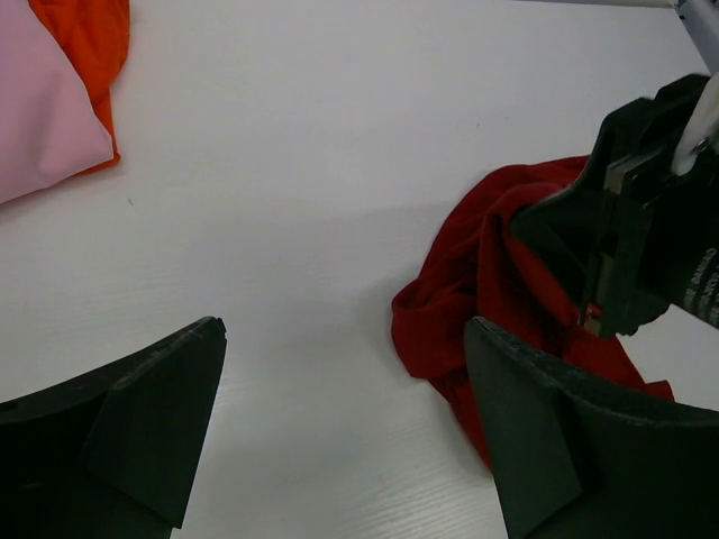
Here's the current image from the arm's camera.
The axial distance from the jaws to the red cloth @ [480, 272] is 152 millimetres.
The off-center distance of the red cloth @ [480, 272] from the gripper centerline is 105 millimetres right.
